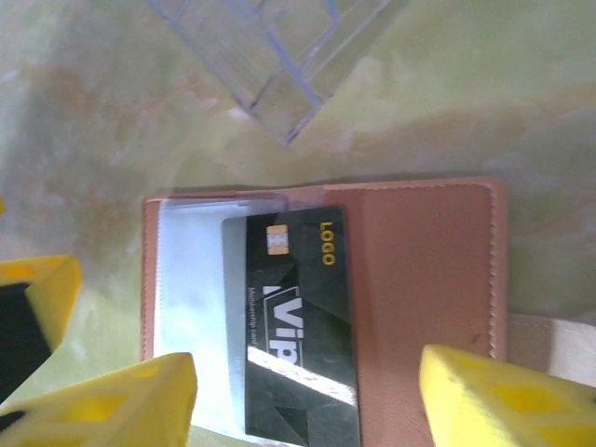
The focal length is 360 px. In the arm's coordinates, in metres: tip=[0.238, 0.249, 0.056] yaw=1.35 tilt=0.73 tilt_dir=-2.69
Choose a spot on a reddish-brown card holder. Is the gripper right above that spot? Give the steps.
Reddish-brown card holder: pixel (428, 270)
Where the gripper would land: (366, 335)
Error right in the picture ≈ 0.024 m
Error up in the picture ≈ 0.023 m
Picture right, in the arm's axes = (cos(yaw), sin(yaw)) = (cos(1.35), sin(1.35)) = (0.219, 0.976)
Picture up, in the arm's axes = (-sin(yaw), cos(yaw)) = (-0.976, 0.219)
Move = error right * picture right + error up * picture up = 0.024 * (0.219, 0.976) + 0.023 * (-0.976, 0.219) = (-0.017, 0.028) m
New position = tip + move = (0.238, 0.249) + (-0.017, 0.028) = (0.221, 0.277) m
Length of the move = sqrt((-0.017)^2 + 0.028^2) = 0.033 m
Lined up (within 0.02 m)? 0.033 >= 0.02, so no
